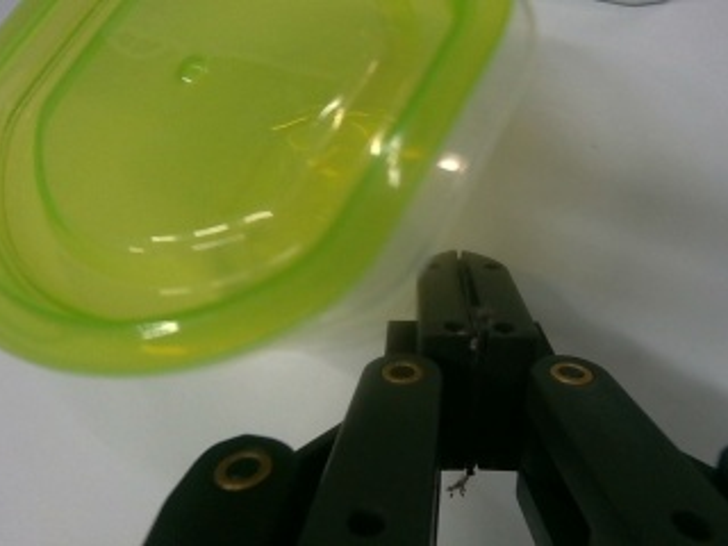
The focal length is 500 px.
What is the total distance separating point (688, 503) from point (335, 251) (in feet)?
0.301

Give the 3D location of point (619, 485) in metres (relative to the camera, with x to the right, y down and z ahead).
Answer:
(0.027, 0.022, 0.049)

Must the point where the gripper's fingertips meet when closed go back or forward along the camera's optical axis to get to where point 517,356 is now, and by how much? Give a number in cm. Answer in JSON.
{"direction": "back", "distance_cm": 3.8}

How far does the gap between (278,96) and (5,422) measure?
12.7 centimetres

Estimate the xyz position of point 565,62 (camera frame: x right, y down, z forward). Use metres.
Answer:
(0.056, -0.058, 0.132)

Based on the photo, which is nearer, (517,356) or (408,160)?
(517,356)

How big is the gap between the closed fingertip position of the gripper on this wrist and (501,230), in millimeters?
25

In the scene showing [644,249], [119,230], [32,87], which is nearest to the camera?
[644,249]

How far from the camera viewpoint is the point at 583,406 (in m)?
0.062

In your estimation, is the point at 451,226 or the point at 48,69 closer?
the point at 451,226

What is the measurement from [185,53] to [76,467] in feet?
0.458

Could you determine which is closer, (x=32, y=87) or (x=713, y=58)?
(x=713, y=58)

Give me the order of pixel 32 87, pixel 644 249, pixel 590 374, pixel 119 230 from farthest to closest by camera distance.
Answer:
pixel 32 87 > pixel 119 230 > pixel 644 249 > pixel 590 374

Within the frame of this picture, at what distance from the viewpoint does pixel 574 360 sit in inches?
2.81

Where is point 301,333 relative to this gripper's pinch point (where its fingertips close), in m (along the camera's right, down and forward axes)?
(-0.033, 0.008, 0.006)

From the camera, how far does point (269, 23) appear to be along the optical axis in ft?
0.579

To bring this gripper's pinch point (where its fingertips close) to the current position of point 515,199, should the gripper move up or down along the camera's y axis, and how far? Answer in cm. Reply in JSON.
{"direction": "up", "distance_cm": 2.5}

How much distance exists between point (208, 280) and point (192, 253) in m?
0.012

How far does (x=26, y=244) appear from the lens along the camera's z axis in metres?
0.177

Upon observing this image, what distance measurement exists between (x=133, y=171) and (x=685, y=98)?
0.549ft

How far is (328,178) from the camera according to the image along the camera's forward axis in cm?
13.4

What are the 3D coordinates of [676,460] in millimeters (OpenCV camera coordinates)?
(35, 21, 51)

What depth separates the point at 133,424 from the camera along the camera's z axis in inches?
5.48

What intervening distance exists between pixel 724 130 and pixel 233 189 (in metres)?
0.131

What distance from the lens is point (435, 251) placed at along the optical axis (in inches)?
4.41

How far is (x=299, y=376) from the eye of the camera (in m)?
0.126

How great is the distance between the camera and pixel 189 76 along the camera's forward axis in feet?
0.589
